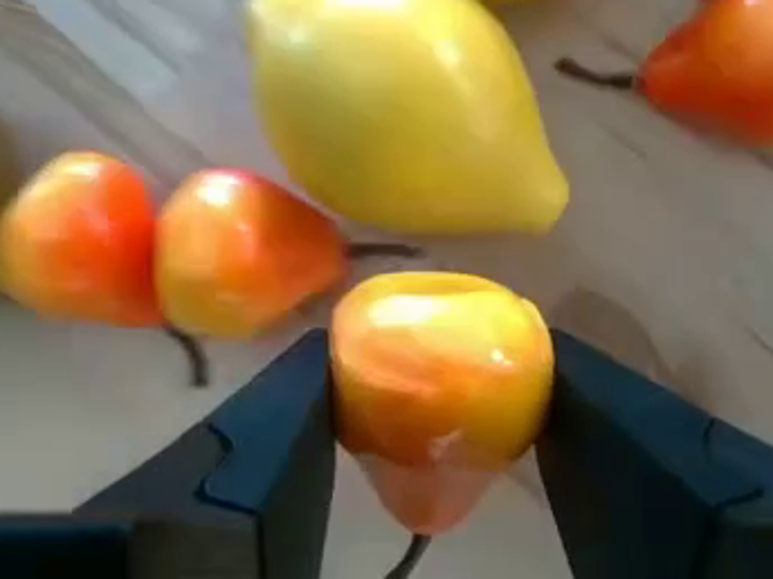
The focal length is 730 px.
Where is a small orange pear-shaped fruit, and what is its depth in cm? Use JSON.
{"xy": [439, 375], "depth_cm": 8.7}
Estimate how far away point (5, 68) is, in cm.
16.3
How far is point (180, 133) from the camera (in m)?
0.155
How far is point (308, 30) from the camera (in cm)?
11.5
